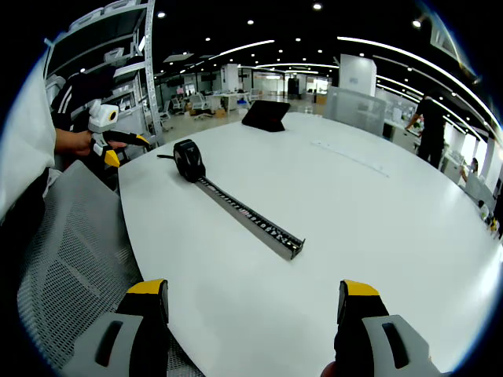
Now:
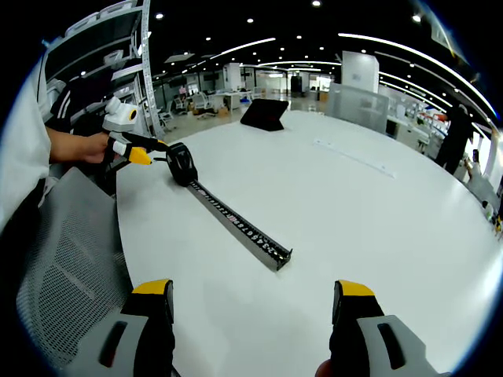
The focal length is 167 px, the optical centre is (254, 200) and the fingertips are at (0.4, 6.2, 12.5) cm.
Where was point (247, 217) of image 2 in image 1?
[258, 211]
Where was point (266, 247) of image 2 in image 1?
[280, 238]
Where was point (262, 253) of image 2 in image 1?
[276, 243]
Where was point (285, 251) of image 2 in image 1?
[298, 241]
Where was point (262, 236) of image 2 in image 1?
[275, 228]
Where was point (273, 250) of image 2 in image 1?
[286, 241]
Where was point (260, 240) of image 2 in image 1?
[274, 232]
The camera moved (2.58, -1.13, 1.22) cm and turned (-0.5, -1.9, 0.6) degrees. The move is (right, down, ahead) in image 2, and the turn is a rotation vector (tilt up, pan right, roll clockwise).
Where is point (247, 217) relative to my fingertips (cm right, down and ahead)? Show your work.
Match in image 1: (258, 211)
Lens distortion: small
Corrected for the turn = (258, 211) rotated by (0.5, 1.9, -0.6) degrees = (264, 209)
Shift in x = 264 - 247 = 17 px
Pixels from centre = 264 - 254 = 10 px
Depth = (focal length × move right - pixels from centre × move ahead) / shift = (167 × 2.58 - 10 × 1.22) / 17 = (430.86 - 12.2) / 17 = 418.66 / 17 = 24.6 cm
Right of the camera = (x - centre x) × depth / focal length = (247 - 254) × 24.6 / 167 = -1.0 cm
Down from the camera = (y - centre y) × depth / focal length = (217 - 200) × 24.6 / 167 = 2.5 cm
From the fingertips = (right, down, depth) - fingertips = (-1.0, 2.5, 24.6) - (0.4, 6.2, 12.5) = (-1.4, -3.7, 12.1) cm
Is that point where the fingertips would close? no
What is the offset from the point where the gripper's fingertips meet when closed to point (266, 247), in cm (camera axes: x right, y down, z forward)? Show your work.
Match in image 1: (280, 238)
Lens distortion: small
Corrected for the turn = (280, 238) rotated by (0.5, 1.9, -0.6) degrees = (286, 236)
Shift in x = 286 - 266 = 20 px
Pixels from centre = 286 - 254 = 32 px
Depth = (focal length × move right - pixels from centre × move ahead) / shift = (167 × 2.58 - 32 × 1.22) / 20 = (430.86 - 39.04) / 20 = 391.82 / 20 = 19.6 cm
Right of the camera ≈ 1.6 cm
Down from the camera ≈ 5.8 cm
From the fingertips = (right, down, depth) - fingertips = (1.6, 5.8, 19.6) - (0.4, 6.2, 12.5) = (1.2, -0.4, 7.1) cm
Is that point where the fingertips would close? no
